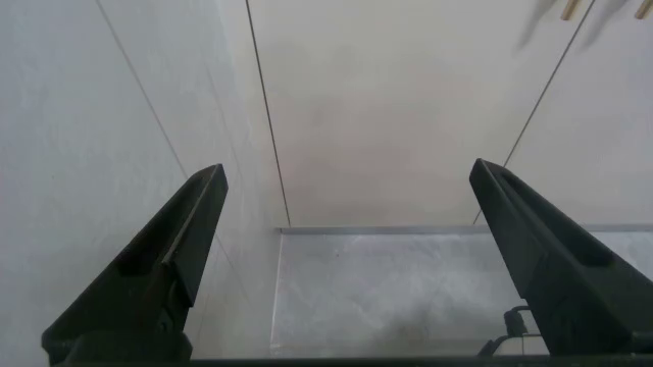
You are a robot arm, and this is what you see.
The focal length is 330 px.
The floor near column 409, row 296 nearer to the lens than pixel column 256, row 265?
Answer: no
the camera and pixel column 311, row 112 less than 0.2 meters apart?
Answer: no
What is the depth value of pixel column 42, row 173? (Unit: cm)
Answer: About 16.6 centimeters.
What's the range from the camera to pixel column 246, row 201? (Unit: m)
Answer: Looks like 0.505 meters.
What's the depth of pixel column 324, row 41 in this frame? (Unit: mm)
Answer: Estimated at 397 millimeters.
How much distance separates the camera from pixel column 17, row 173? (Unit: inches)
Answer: The depth is 6.1 inches.
